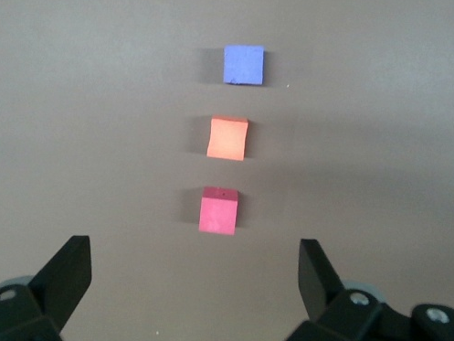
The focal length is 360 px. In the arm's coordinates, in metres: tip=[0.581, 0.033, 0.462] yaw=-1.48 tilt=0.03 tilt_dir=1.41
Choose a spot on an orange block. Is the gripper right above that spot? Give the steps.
Orange block: at (227, 130)
Spot straight below the gripper: (219, 143)
Gap right in the image ≈ 0.013 m
Gap up in the image ≈ 0.021 m
Image right, in the arm's axes = (cos(yaw), sin(yaw)) = (cos(-1.48), sin(-1.48)) = (0.091, -0.996)
Image up, in the arm's axes = (-sin(yaw), cos(yaw)) = (0.996, 0.091)
Move = gap right × image right + gap up × image up = 0.013 × (0.091, -0.996) + 0.021 × (0.996, 0.091) = (0.022, -0.011) m
Target = tip + move = (0.581, 0.033) + (0.022, -0.011) = (0.603, 0.022) m
Distance to move = √(0.022² + (-0.011)²) = 0.025 m
Lined up (within 0.02 m)? 0.025 ≥ 0.02, so no
